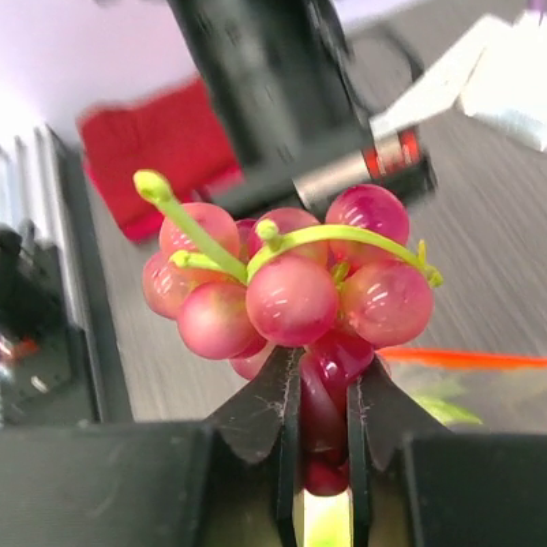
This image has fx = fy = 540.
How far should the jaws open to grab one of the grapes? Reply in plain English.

Maybe 0.7 in.

